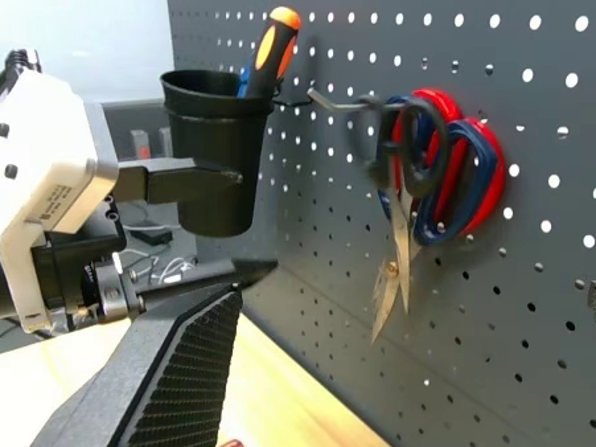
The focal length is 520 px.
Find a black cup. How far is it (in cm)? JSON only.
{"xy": [217, 126], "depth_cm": 35.7}
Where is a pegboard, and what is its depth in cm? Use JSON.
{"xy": [488, 384], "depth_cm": 32.8}
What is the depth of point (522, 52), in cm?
25.4
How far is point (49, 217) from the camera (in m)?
0.198
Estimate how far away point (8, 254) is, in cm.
20.1
